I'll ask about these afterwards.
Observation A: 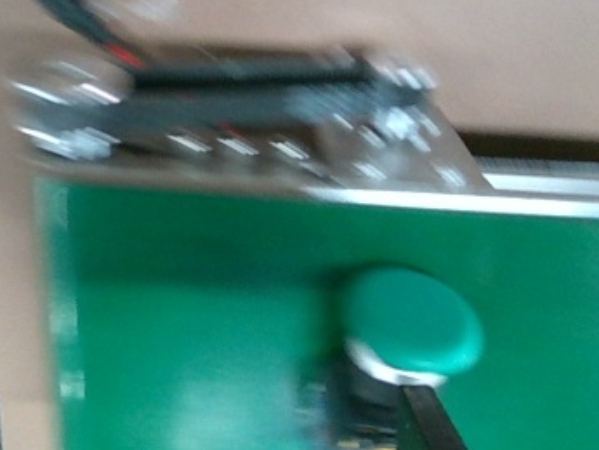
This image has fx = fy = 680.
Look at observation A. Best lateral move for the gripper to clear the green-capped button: left.
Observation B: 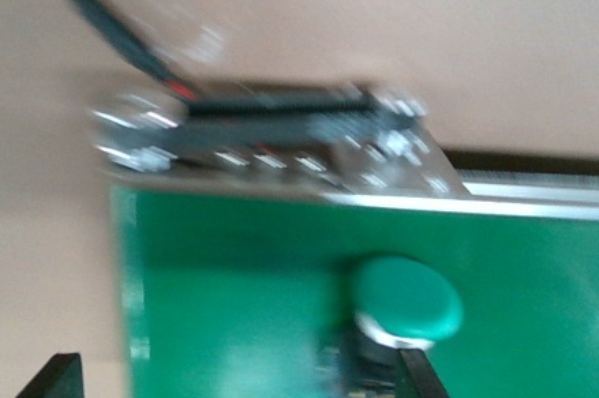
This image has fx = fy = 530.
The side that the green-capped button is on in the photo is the right.
